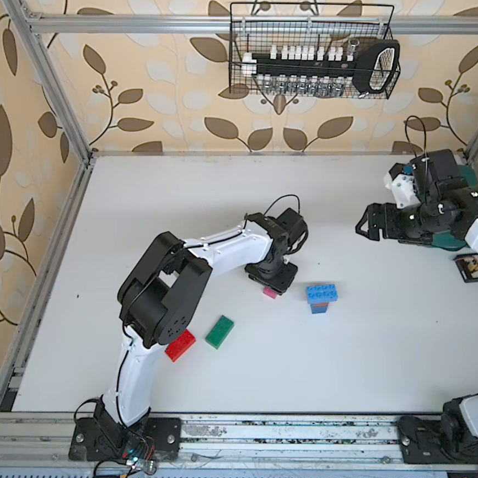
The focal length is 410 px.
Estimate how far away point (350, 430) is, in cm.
77.0
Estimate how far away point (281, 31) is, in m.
0.931
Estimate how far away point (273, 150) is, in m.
1.256
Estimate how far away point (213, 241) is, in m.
0.607
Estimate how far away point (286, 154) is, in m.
1.262
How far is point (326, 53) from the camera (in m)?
0.837
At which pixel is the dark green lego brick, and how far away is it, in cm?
(221, 327), 87.8 cm
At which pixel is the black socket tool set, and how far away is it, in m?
(361, 66), 0.848 m
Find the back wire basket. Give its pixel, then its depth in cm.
(254, 27), 92.6 cm
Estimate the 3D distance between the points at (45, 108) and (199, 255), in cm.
76.9
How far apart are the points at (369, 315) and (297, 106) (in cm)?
57.8
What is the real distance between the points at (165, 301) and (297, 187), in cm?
52.6
